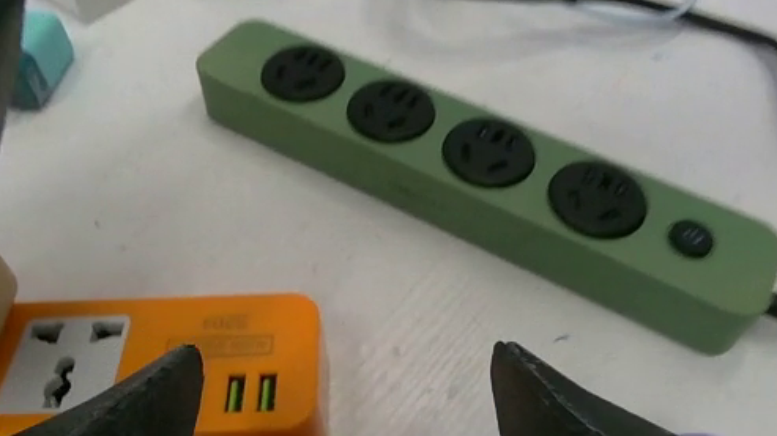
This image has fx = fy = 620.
Edge to edge, the socket @ 265,73 spans 0.049 m.
Taking its longest dimension, the socket @ 265,73 measures about 0.243 m.
The 3D distance between the orange USB strip @ 62,353 and the socket @ 265,73 comes to 0.141 m.
Of the socket @ 265,73 and the orange USB strip @ 62,353, the camera is farther from the socket.
